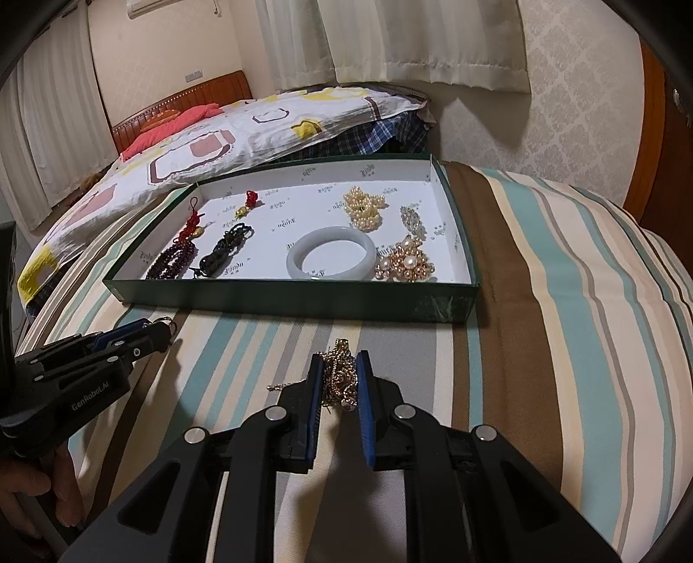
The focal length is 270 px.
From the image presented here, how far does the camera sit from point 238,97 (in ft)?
6.311

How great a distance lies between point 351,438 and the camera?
119 mm

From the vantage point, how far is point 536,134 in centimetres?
47.6

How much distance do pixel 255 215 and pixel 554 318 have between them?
30.2 cm

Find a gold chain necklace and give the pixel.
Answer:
[340, 376]

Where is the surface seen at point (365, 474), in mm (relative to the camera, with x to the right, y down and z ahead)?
(13, 84, 105)

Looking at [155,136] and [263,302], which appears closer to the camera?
[263,302]

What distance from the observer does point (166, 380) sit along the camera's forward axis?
15.3cm

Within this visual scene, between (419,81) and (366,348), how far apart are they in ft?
3.249

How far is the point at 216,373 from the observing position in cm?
15.4

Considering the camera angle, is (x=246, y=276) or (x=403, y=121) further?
(x=403, y=121)

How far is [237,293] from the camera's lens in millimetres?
165

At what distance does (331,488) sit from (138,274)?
29.5cm

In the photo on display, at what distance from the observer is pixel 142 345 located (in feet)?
0.453

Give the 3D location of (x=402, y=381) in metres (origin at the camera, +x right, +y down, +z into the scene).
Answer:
(0.035, 0.046, 0.135)

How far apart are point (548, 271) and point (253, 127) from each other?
0.804m

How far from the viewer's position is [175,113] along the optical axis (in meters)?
1.479

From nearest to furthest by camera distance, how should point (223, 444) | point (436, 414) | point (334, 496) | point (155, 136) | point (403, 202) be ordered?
point (223, 444), point (334, 496), point (436, 414), point (403, 202), point (155, 136)
